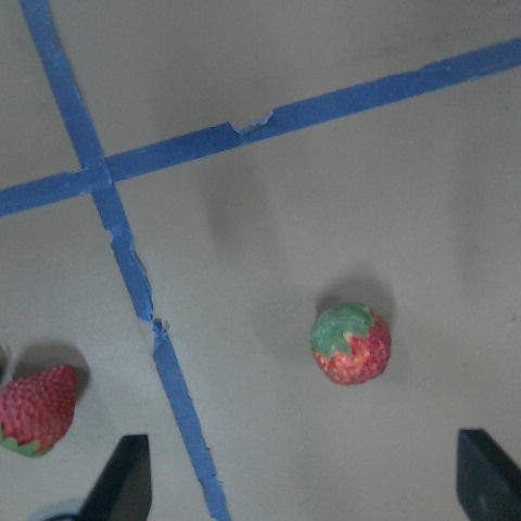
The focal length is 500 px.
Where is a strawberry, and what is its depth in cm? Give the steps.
Location: (351, 337)
Opposite edges: (310, 344), (390, 344)
Size in pixels = 390 - 310 = 80 px
Real size ~ 3.0 cm
Distance from the camera = focal length * real size / size in pixels = 500 * 3.0 / 80 = 18.8 cm
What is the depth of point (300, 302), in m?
0.213
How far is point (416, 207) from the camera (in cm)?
20.3
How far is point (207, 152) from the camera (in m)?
0.192
